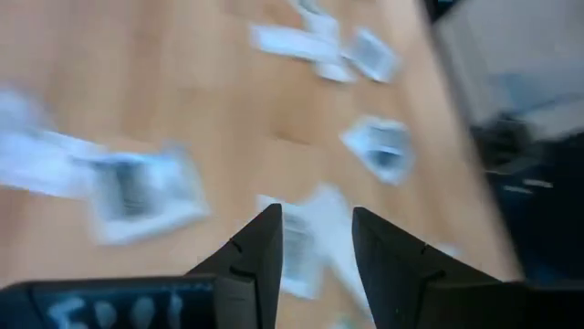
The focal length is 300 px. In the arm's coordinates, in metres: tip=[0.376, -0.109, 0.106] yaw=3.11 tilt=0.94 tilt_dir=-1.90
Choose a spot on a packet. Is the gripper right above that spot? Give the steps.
Packet: at (301, 251)
Going straight down, the gripper lands at: (255, 268)
Error right in the image ≈ 0.031 m
Error up in the image ≈ 0.013 m
Image right, in the arm's axes = (cos(yaw), sin(yaw)) = (cos(3.11), sin(3.11)) = (-1.000, 0.032)
Image up, in the arm's axes = (-sin(yaw), cos(yaw)) = (-0.032, -1.000)
Move = error right · image right + error up · image up = 0.031 · (-1.000, 0.032) + 0.013 · (-0.032, -1.000) = (-0.031, -0.012) m
Goal = tip + move = (0.376, -0.109) + (-0.031, -0.012) = (0.345, -0.121) m
Distance to move = √((-0.031)² + (-0.012)²) = 0.033 m
Lined up (within 0.02 m)? 0.033 ≥ 0.02, so no
